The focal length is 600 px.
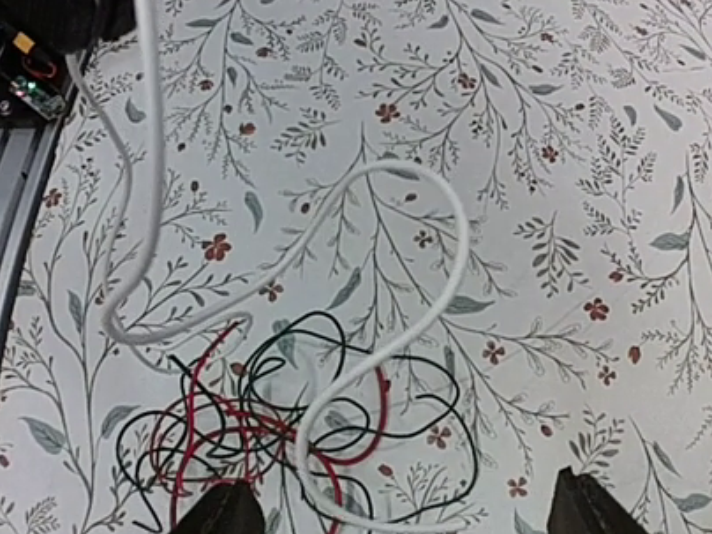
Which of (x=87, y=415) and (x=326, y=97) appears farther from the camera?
(x=326, y=97)

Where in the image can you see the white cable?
[152, 81]

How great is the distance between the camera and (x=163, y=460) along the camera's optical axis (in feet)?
1.030

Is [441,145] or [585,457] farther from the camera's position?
[441,145]

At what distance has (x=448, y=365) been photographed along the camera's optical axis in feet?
1.150

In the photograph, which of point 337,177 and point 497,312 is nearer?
point 497,312

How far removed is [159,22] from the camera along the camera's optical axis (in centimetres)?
47.1

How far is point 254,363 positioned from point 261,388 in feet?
0.051

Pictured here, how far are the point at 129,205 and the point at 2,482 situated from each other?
198 millimetres

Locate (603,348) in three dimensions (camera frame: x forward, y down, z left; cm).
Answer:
(36.0, 5.4, -15.7)

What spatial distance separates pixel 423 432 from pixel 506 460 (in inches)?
1.99

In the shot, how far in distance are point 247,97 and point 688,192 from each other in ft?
1.159

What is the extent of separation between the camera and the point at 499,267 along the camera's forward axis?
38.3cm

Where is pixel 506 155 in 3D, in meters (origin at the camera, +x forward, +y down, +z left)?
(0.426, -0.081, -0.110)

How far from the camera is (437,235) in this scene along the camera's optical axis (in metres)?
0.392

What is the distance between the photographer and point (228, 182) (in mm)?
400

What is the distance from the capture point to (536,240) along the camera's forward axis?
1.290 ft

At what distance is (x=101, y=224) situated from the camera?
1.239 ft
